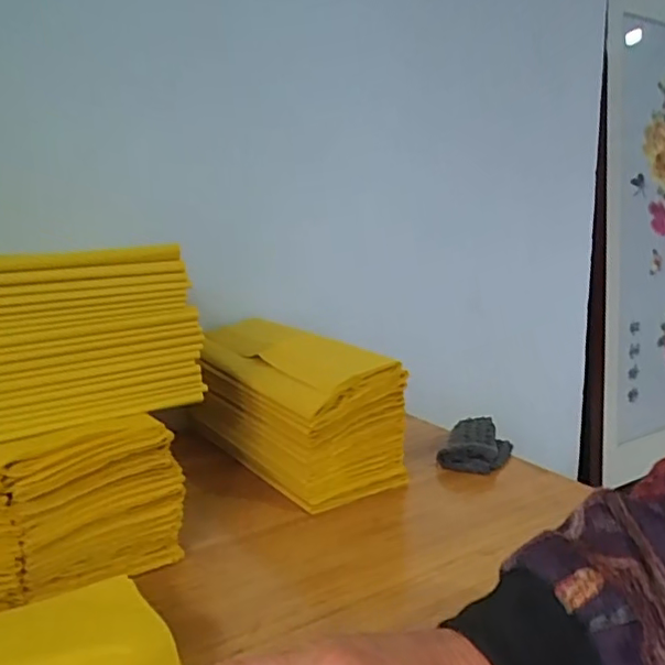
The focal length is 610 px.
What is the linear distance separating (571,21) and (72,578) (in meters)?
1.11

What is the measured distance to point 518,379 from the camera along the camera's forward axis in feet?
4.23

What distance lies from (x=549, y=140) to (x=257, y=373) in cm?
70.0

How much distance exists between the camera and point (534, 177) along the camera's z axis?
104.3 cm

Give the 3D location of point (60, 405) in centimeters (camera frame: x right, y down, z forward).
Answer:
(-22.0, 5.9, 49.6)

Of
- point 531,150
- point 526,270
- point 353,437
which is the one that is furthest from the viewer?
point 526,270

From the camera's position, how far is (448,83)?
0.68m

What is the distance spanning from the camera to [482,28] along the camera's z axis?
0.73 m

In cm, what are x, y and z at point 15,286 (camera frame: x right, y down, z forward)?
(-24.6, -3.5, 47.6)

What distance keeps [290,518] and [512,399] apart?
83.5cm

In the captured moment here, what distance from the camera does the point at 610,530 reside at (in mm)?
287

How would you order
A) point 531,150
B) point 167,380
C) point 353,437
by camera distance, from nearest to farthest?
point 167,380 → point 353,437 → point 531,150

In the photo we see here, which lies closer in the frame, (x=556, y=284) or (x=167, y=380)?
(x=167, y=380)

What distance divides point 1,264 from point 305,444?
297 mm

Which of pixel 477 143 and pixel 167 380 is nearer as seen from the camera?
pixel 167 380

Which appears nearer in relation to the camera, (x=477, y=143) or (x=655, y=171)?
(x=477, y=143)

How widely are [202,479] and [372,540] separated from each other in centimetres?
22.8

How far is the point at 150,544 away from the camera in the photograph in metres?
0.50

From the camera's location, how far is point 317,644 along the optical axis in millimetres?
251

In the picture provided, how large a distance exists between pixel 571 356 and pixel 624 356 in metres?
0.25

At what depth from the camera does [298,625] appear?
0.43 m

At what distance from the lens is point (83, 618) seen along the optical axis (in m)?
0.39

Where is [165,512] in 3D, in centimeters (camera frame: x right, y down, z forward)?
(-13.7, 14.8, 50.5)
